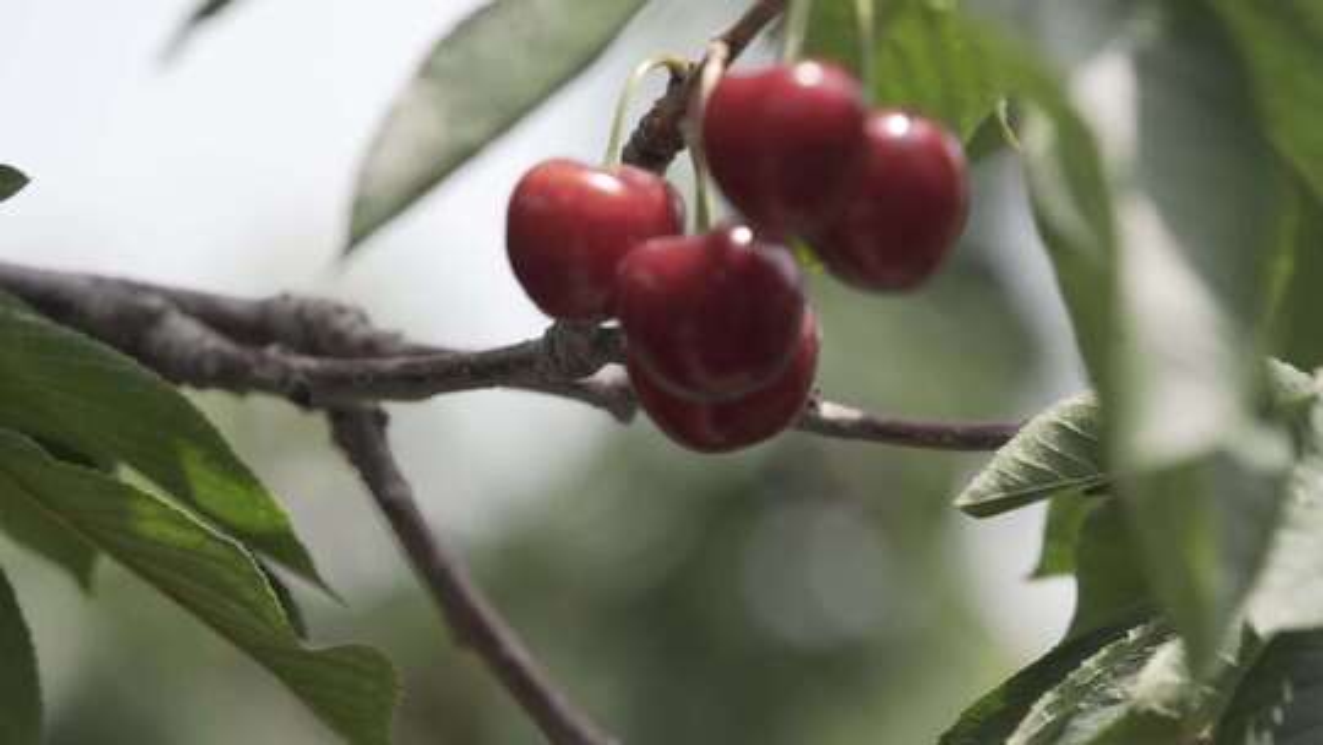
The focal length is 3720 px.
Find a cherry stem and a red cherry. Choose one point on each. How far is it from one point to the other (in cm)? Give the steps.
Cherry stem: at (697, 131), depth ≈ 46.5 cm
Red cherry: at (711, 312), depth ≈ 45.3 cm
Offset in the image plane ≈ 2.3 cm
Depth offset = 46.5 − 45.3 = 1.2 cm
Straight-line distance = √(offset in the image plane² + depth offset²) = √(2.3² + 1.2²) = 2.6 cm
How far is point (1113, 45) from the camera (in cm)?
38.8
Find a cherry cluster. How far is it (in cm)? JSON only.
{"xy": [743, 273], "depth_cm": 45.8}
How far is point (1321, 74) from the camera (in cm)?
40.1
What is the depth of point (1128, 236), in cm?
37.0
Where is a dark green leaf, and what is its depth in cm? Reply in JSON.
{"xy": [1040, 461], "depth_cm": 54.6}
